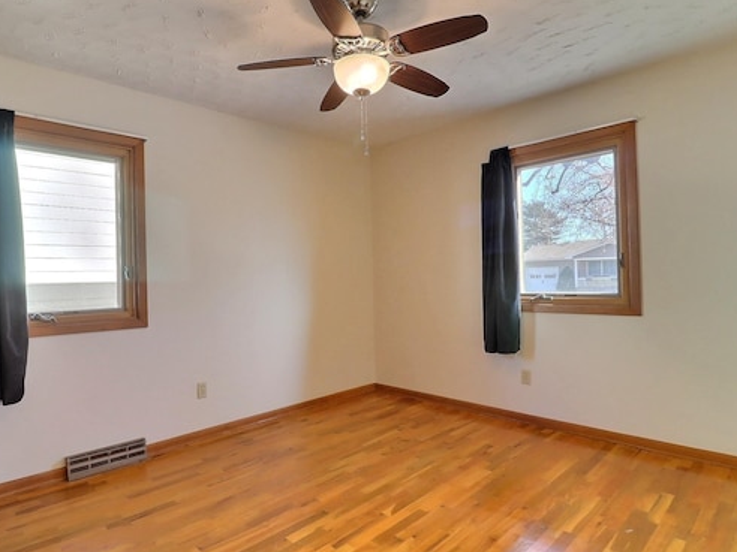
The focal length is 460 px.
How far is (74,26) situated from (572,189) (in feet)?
10.8

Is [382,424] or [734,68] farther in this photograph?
[382,424]

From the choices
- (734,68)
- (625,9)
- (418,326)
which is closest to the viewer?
(625,9)

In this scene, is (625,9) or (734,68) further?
(734,68)

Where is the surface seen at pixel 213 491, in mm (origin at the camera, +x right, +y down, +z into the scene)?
(-873, 1212, 2459)

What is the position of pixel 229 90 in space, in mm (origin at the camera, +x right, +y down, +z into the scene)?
(-943, -1255, 3035)

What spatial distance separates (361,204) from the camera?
4.65 m

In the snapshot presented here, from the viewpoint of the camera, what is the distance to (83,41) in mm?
2311

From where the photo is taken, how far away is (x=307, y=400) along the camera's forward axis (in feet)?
13.2

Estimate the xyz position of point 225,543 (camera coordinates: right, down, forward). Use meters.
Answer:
(-0.64, 1.20, 1.97)

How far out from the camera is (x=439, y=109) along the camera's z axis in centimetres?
365

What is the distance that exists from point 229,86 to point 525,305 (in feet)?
8.89

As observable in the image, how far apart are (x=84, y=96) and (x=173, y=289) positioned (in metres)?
1.34

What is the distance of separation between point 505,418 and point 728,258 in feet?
6.03

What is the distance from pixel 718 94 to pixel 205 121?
10.8 ft

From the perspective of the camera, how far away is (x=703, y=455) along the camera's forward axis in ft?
9.71

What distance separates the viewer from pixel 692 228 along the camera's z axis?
118 inches

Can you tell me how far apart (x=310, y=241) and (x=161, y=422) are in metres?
1.96

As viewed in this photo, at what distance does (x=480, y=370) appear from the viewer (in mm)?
3954

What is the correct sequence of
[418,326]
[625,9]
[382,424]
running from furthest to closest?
[418,326]
[382,424]
[625,9]

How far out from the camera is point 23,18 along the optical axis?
6.80 ft

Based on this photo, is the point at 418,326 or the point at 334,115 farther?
the point at 418,326

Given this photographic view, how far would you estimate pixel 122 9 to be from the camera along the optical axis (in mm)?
2071
